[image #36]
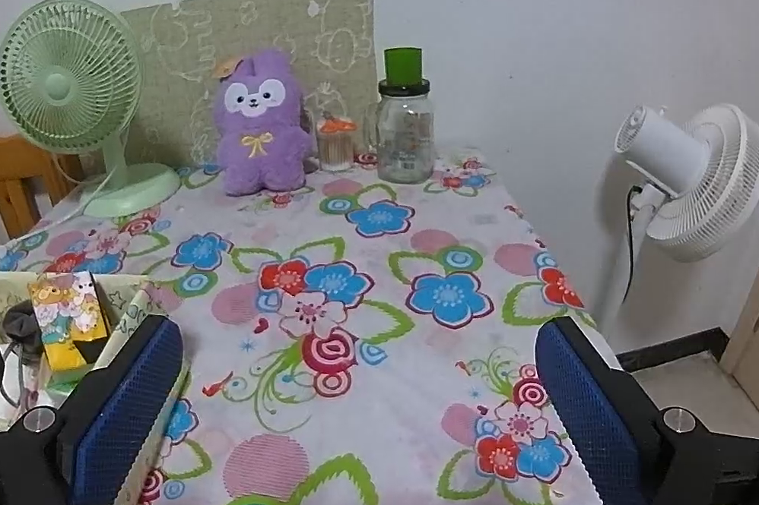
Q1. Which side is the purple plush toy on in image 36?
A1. Left.

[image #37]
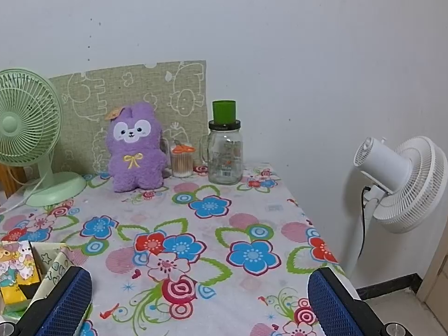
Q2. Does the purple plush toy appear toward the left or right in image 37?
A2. Left.

